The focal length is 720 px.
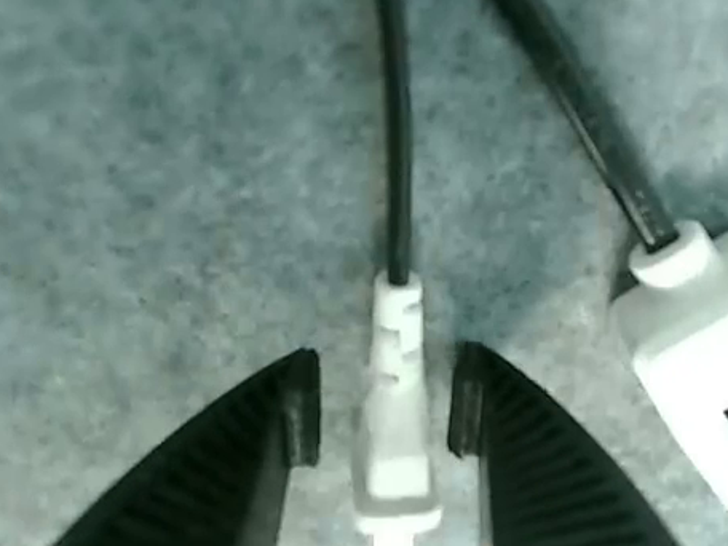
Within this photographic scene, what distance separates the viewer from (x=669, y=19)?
0.09 m

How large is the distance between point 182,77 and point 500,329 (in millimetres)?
62

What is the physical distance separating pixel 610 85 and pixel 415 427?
5.8 cm

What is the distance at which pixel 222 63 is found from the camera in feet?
0.32

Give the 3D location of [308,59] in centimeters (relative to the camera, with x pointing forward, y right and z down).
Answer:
(9.7, -0.7, -2.9)

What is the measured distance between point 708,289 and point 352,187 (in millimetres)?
53

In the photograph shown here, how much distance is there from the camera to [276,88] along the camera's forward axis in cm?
9.9

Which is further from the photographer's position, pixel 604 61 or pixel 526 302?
pixel 526 302

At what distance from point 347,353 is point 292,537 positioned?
46mm

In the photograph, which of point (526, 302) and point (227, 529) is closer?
point (227, 529)

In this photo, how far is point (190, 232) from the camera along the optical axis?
111 mm

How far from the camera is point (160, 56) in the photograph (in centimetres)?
9.7

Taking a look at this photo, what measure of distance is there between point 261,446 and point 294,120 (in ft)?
0.15

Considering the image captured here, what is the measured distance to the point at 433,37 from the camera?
0.09 meters

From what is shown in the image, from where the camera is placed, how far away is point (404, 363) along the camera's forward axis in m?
0.11

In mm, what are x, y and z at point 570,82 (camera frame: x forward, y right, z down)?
(95, 28, -26)

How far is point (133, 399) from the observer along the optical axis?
0.420ft

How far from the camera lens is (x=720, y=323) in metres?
0.10

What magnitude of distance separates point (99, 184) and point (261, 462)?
0.154 feet

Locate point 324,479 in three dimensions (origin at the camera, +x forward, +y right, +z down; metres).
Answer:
(0.136, -0.007, 0.038)
